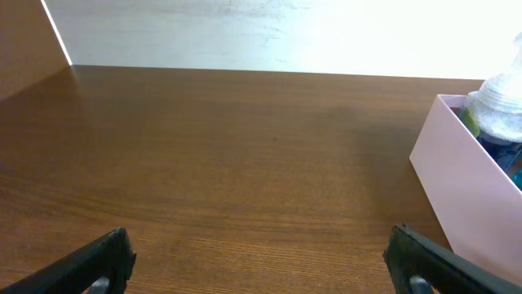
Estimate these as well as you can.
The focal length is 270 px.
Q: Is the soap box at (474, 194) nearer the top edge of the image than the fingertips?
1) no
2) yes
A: 2
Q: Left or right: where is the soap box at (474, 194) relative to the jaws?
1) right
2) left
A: 1
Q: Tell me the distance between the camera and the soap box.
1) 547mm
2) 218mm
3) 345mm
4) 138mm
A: 2
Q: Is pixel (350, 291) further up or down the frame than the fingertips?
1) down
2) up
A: 1
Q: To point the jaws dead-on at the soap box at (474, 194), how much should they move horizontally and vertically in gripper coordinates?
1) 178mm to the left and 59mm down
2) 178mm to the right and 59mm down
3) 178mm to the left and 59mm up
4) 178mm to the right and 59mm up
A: 2
